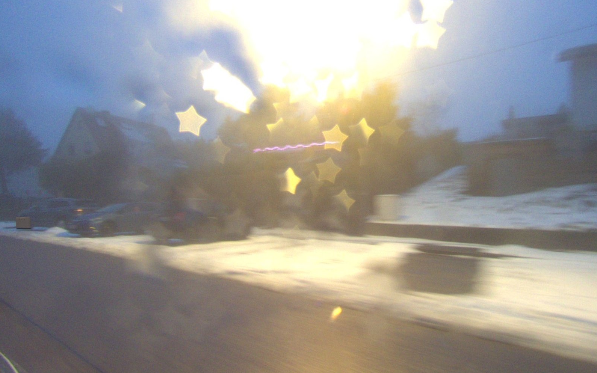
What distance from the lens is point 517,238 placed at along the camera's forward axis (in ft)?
33.3

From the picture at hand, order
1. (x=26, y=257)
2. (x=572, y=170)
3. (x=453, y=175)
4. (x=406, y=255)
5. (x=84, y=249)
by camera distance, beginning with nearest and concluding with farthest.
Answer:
(x=406, y=255) → (x=26, y=257) → (x=84, y=249) → (x=572, y=170) → (x=453, y=175)

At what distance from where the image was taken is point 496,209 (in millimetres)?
12327

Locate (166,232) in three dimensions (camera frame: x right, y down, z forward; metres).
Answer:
(-4.03, 1.36, 11.66)

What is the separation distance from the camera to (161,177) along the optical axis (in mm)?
24942

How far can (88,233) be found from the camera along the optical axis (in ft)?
49.0

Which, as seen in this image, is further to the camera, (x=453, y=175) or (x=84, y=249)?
(x=453, y=175)

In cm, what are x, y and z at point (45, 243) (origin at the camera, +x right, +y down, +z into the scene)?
(-907, 199, 1391)

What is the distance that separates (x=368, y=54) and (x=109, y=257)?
1042 centimetres

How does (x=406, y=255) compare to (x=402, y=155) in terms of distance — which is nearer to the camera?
(x=406, y=255)

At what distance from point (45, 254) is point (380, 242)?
1006 cm

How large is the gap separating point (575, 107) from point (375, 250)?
17.9 m

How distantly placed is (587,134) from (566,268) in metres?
7.03

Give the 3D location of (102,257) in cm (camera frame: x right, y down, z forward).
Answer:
(-513, 183, 1007)

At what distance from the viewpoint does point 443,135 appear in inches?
939

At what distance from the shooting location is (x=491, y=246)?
10.6 m

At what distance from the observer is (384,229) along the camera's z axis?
42.3 ft

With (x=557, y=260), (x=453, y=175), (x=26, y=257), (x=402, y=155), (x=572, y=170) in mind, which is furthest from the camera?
(x=402, y=155)

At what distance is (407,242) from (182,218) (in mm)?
7022

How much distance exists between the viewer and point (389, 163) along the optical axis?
16847mm

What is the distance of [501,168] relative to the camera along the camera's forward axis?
13572mm

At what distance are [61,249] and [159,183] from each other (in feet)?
30.4
